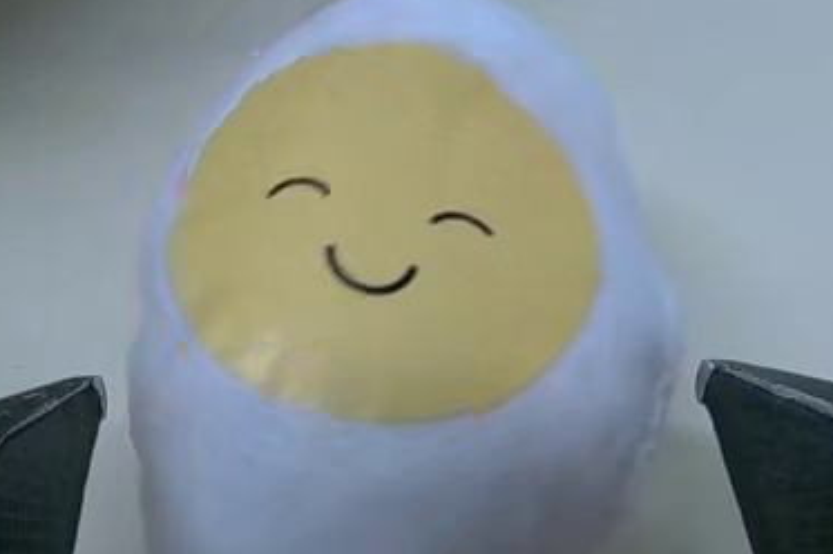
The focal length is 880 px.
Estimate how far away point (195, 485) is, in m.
0.087
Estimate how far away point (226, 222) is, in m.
0.097
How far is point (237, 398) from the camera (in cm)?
8.5
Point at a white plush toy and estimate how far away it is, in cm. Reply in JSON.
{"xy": [407, 349], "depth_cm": 8.6}
